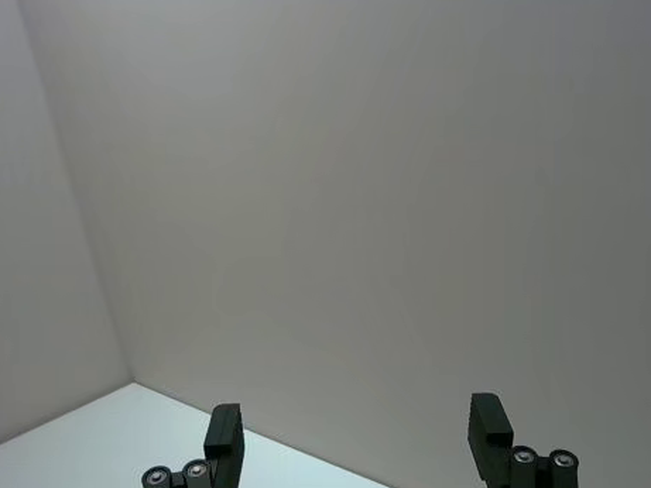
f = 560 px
Which of these two is further from the camera: the point at (123, 89), the point at (393, 168)? -> I'd go with the point at (123, 89).
Which of these two is further from the camera: the point at (350, 315), the point at (228, 360)? -> I'd go with the point at (228, 360).
Which of these two is further from the camera: the point at (85, 459), the point at (205, 186)? -> I'd go with the point at (85, 459).
What's the distance to the point at (391, 227) from the camera position? Round it. -> Looks like 46 cm.
